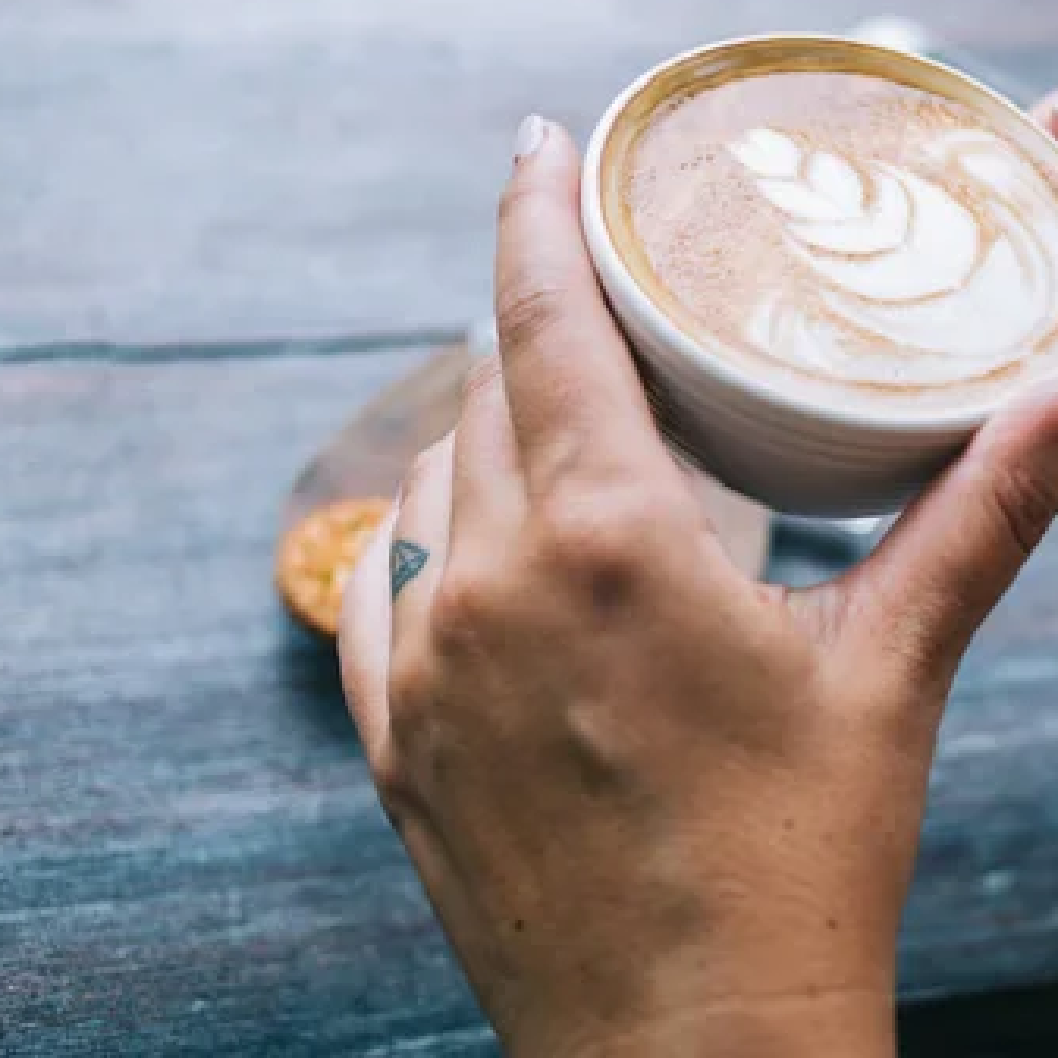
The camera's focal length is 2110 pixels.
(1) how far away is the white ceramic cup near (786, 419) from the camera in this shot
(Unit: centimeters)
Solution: About 38.2 centimetres.
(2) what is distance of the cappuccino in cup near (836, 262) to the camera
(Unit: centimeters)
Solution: About 42.2 centimetres.
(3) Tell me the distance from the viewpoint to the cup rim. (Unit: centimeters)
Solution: About 38.0 centimetres.
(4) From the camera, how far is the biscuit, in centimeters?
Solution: About 47.5 centimetres.
